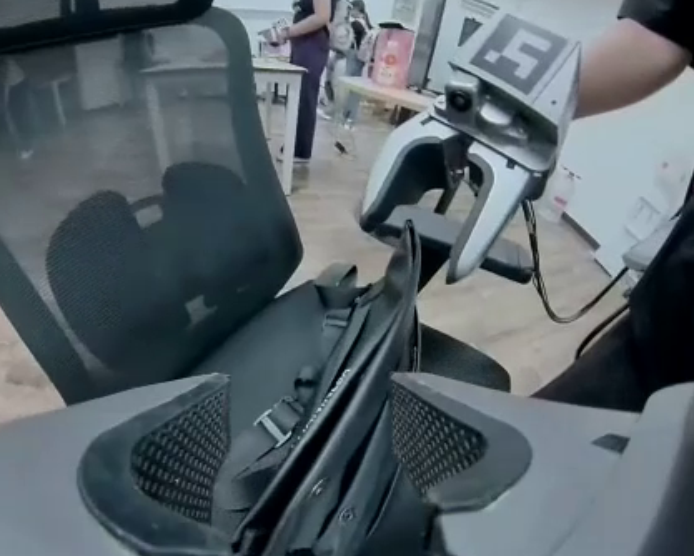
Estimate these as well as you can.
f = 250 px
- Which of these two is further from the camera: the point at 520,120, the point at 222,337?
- The point at 222,337 is deeper.
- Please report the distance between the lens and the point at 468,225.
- Estimated at 0.165 m.
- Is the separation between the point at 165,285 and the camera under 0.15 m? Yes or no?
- no
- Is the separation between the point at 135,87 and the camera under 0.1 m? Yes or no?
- no
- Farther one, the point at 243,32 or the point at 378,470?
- I'd go with the point at 243,32.
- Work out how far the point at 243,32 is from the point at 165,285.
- That's roughly 0.451 m.
